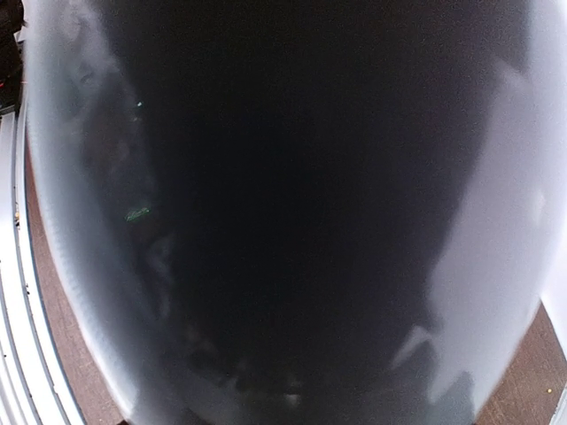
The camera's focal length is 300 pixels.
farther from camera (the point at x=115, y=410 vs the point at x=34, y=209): The point at x=34, y=209
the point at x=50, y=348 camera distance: 19.5 centimetres
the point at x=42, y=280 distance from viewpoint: 22.0 centimetres
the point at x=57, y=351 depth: 19.6 centimetres
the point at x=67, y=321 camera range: 21.4 centimetres
